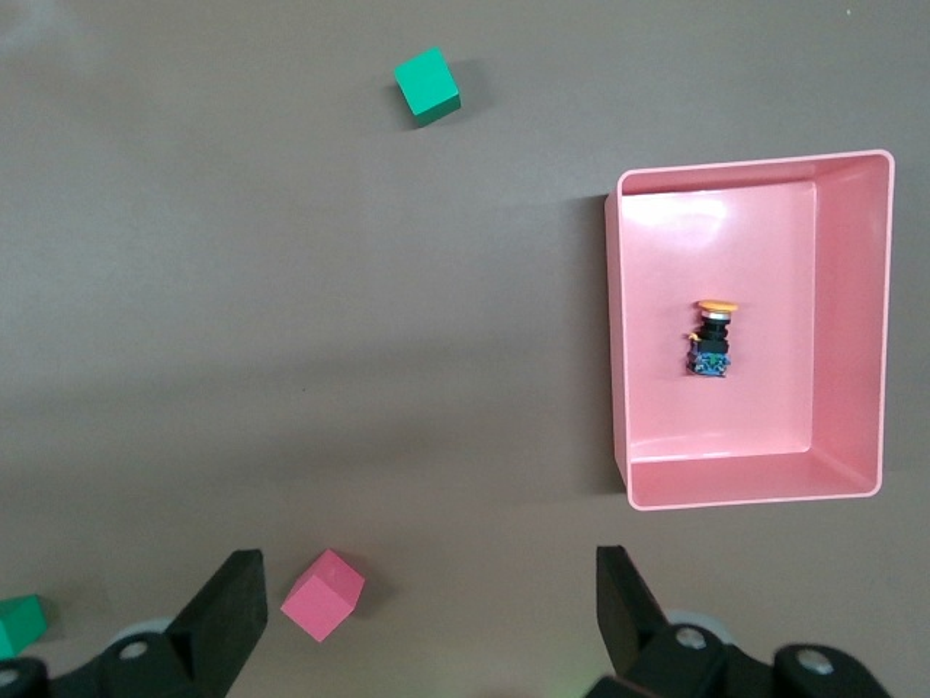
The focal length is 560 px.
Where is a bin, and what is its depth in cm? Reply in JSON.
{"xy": [622, 335], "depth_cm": 52.3}
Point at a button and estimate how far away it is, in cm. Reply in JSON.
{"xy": [712, 338], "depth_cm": 58.8}
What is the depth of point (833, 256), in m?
0.570
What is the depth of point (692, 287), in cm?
60.6
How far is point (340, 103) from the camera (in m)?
0.587
